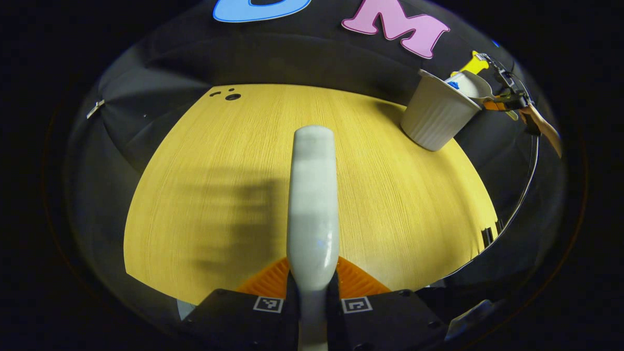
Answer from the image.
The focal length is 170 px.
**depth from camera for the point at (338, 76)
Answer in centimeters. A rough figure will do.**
51cm

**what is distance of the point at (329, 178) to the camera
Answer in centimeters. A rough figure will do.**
12cm

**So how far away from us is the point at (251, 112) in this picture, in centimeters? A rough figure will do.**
41cm

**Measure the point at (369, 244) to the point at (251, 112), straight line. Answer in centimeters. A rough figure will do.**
45cm

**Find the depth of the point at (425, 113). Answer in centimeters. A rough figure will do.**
36cm

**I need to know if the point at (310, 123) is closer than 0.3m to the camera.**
no

